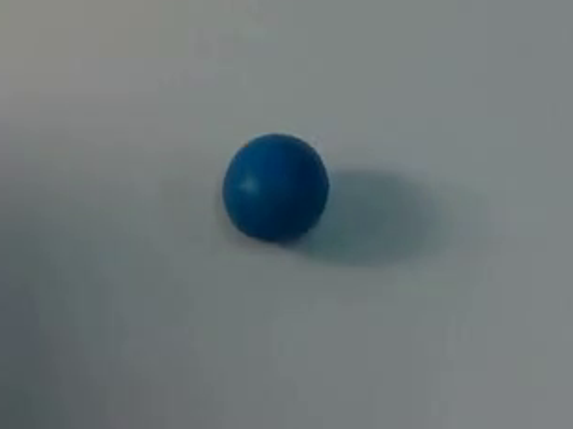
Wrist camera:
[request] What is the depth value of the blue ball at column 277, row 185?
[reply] 44.3cm.
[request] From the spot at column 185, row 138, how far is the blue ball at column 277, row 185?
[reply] Somewhere around 6.9cm.
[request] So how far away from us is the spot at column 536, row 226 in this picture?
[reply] Maybe 48.6cm.
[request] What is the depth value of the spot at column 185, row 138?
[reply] The camera is 49.5cm from the spot at column 185, row 138.
